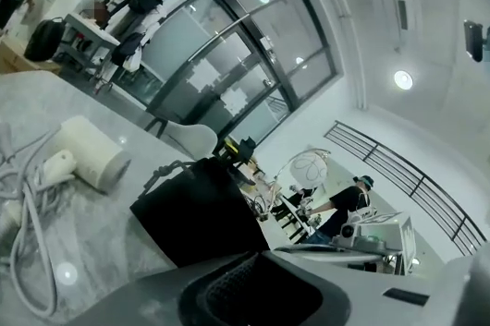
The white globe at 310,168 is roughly 0.115 meters across.
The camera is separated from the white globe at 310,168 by 0.442 meters.
